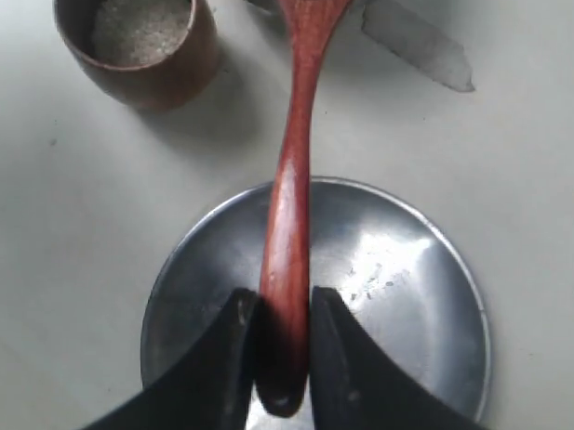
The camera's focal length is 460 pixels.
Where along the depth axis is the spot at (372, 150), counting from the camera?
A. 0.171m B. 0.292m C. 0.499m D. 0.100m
B

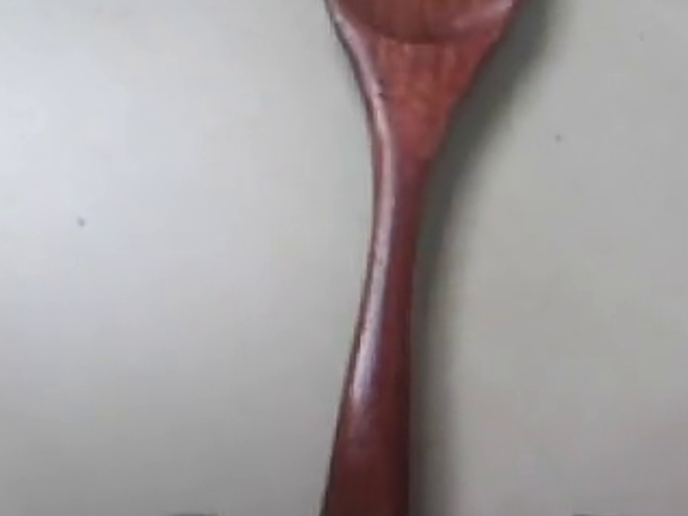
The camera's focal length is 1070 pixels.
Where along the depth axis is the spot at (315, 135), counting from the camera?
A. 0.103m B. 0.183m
B

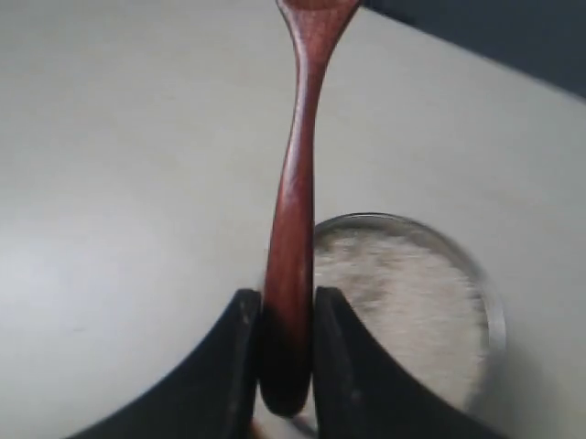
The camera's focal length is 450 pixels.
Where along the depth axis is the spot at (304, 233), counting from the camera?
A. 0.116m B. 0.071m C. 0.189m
A

